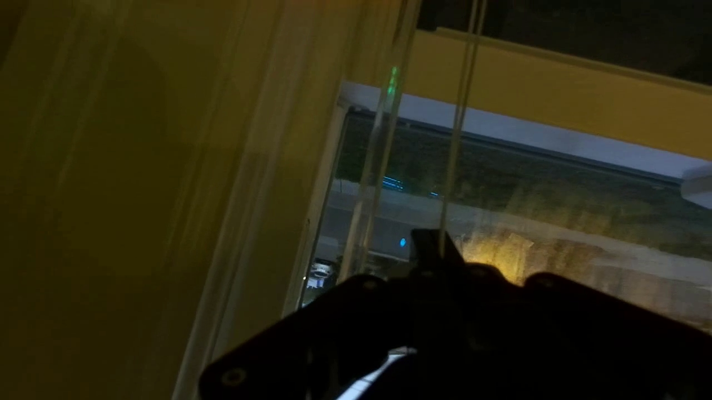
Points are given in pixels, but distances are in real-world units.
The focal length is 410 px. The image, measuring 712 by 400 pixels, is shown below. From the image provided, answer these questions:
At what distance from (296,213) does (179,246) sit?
54 millimetres

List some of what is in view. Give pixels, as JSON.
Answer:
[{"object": "clear rod", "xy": [380, 141]}, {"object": "thin cord", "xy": [458, 139]}]

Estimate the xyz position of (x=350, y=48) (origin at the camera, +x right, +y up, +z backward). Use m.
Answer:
(-0.004, 0.079, -0.209)

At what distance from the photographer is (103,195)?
0.156 m

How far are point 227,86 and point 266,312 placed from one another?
10.2 cm

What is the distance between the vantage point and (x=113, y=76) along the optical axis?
16.1 cm

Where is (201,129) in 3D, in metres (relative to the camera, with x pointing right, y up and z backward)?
(-0.064, 0.030, -0.166)

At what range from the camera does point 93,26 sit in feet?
0.530

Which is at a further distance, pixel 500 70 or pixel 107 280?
pixel 500 70

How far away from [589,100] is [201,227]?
0.211 metres

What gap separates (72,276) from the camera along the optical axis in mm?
151

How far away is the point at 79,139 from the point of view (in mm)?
156

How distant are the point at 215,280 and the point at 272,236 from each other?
32mm

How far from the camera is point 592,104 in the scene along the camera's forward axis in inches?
8.88

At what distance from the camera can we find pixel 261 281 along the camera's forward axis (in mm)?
185

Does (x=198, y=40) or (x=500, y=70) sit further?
(x=500, y=70)

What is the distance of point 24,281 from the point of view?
0.147m
